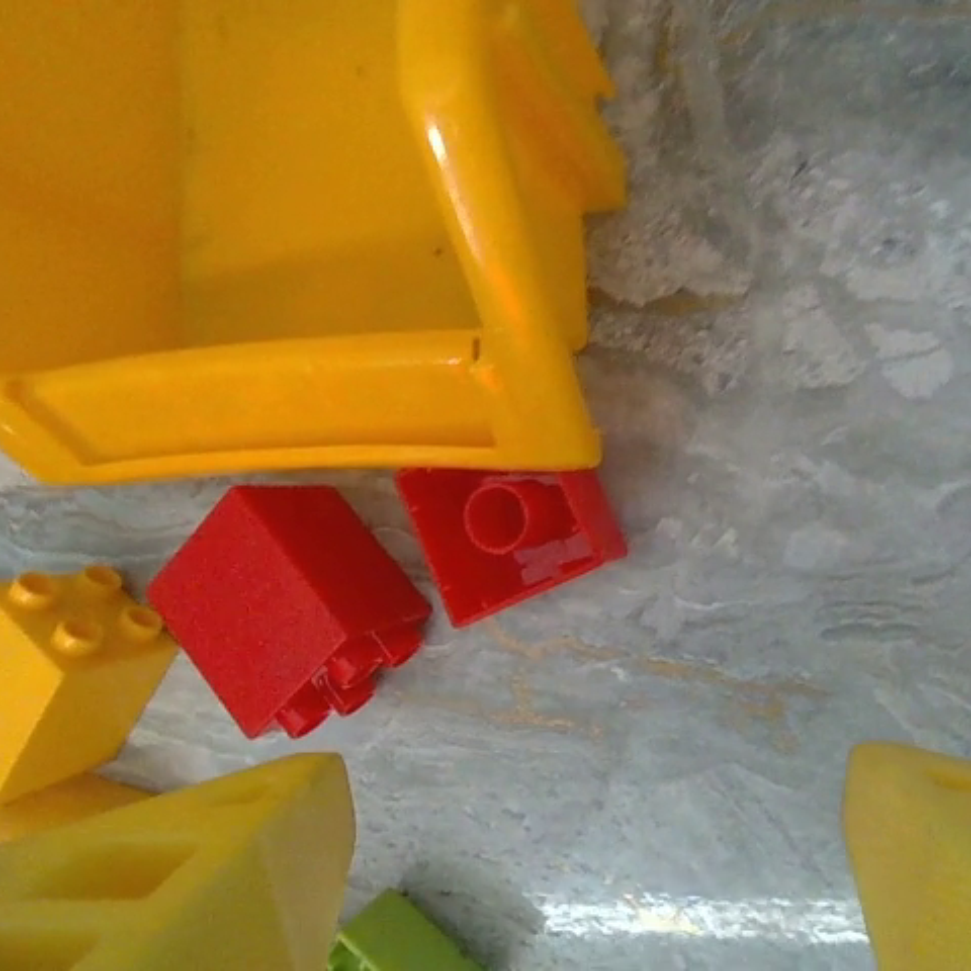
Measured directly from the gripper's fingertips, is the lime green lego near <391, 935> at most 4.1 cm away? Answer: no
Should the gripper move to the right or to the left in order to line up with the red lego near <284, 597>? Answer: left
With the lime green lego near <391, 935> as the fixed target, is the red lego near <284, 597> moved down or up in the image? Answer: down
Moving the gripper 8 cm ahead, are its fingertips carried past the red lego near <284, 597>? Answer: yes
